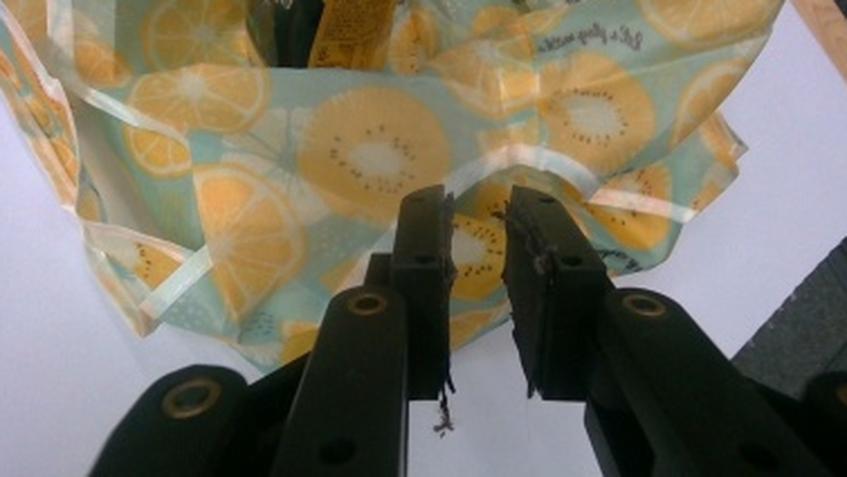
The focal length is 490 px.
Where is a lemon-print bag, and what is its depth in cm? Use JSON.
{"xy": [232, 167], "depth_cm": 14.3}
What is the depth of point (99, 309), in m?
0.187
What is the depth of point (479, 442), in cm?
21.8
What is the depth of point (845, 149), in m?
0.310
